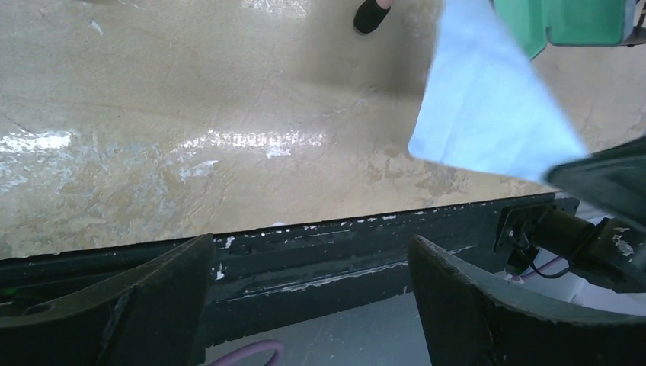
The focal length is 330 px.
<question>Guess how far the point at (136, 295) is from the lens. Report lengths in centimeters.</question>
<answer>8.5</answer>
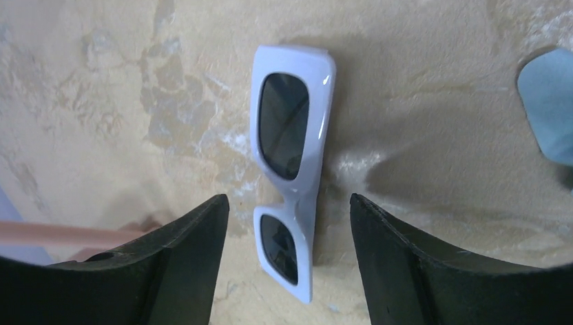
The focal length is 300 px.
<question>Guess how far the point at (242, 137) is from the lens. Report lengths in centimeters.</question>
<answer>18.5</answer>
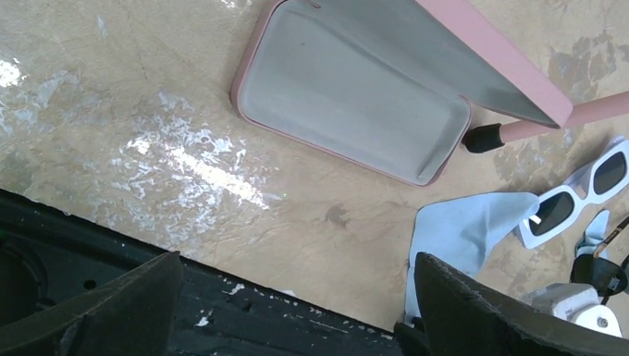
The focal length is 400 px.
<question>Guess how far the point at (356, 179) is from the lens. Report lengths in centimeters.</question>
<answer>27.9</answer>
